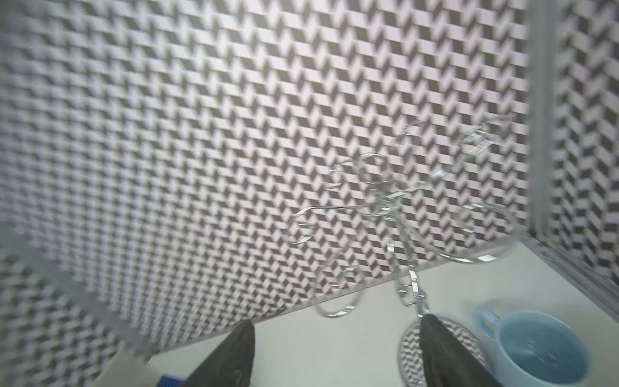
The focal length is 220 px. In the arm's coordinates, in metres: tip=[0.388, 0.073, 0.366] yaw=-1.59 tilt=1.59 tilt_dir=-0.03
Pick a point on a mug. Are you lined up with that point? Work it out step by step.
Mug: at (539, 351)
Where the gripper would land if lowered vertically: below the image
Error right in the image ≈ 0.190 m
Error up in the image ≈ 0.131 m
Image right, in the arm's axes = (cos(yaw), sin(yaw)) = (cos(-1.59), sin(-1.59)) = (-0.019, -1.000)
Image up, in the arm's axes = (-sin(yaw), cos(yaw)) = (1.000, -0.019)
Move = error right × image right + error up × image up = 0.190 × (-0.019, -1.000) + 0.131 × (1.000, -0.019) = (0.127, -0.192) m
Target = tip + move = (0.388, 0.073) + (0.127, -0.192) = (0.515, -0.119) m
Length of the move = √(0.127² + (-0.192)²) = 0.230 m
Lined up (within 0.02 m)? 0.230 ≥ 0.02, so no
